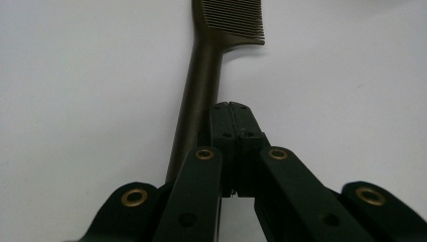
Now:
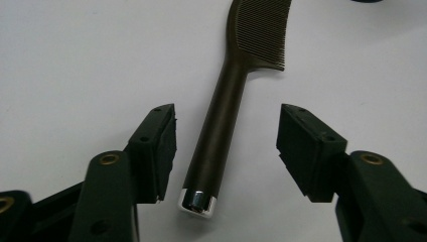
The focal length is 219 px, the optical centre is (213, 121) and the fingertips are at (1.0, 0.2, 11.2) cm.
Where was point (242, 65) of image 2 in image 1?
[214, 45]
